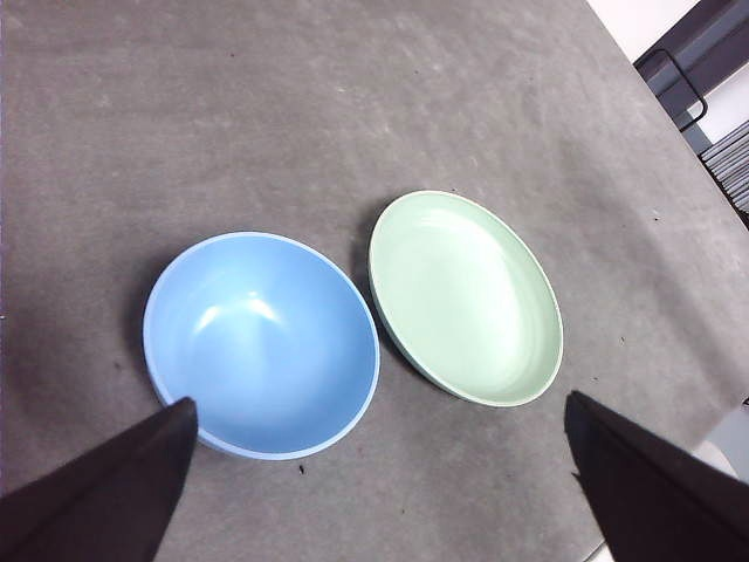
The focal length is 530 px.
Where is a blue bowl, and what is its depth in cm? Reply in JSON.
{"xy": [259, 330], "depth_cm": 35.2}
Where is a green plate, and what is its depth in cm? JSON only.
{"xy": [466, 303], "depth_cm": 46.4}
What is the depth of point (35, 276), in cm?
30.2
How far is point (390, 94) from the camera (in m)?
0.559
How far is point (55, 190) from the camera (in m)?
0.330
